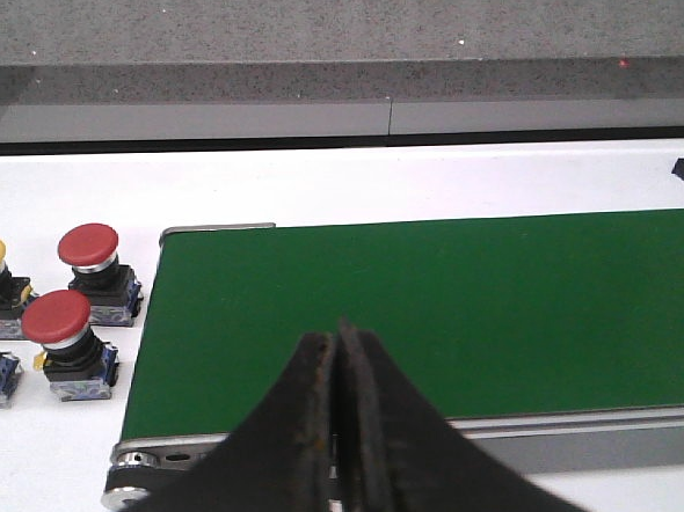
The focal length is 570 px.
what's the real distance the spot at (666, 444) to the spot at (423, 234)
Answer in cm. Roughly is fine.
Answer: approx 19 centimeters
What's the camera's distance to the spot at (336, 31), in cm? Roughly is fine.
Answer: Approximately 54 centimeters.
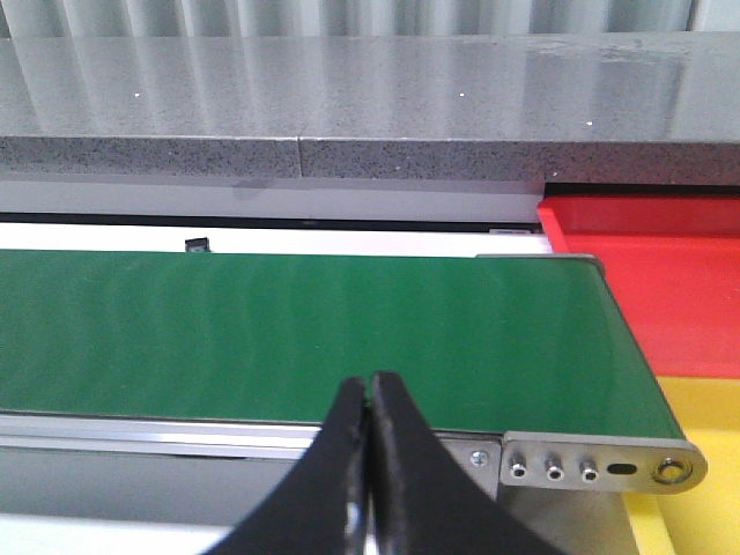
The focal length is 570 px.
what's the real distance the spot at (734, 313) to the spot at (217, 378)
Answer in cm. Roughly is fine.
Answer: approx 37 centimeters
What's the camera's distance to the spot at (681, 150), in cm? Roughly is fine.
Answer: Approximately 47 centimeters.
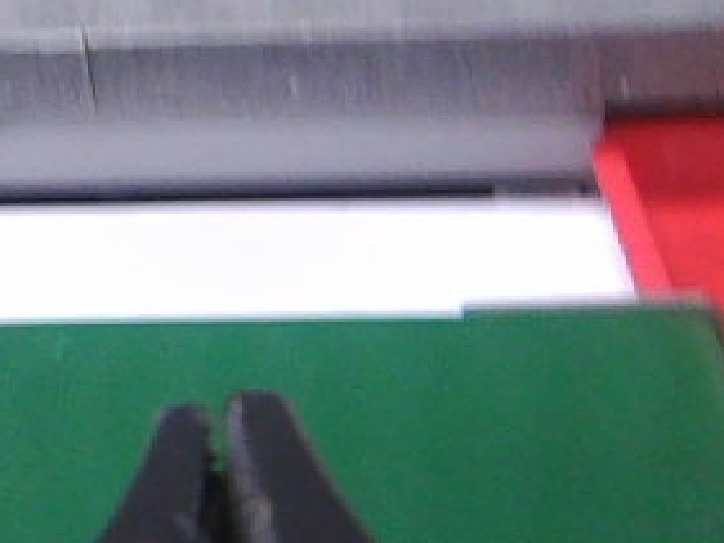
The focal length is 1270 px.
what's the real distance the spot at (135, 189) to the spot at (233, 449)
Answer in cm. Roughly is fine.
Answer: approx 51 centimeters
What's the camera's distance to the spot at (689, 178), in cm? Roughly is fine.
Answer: Approximately 58 centimeters.
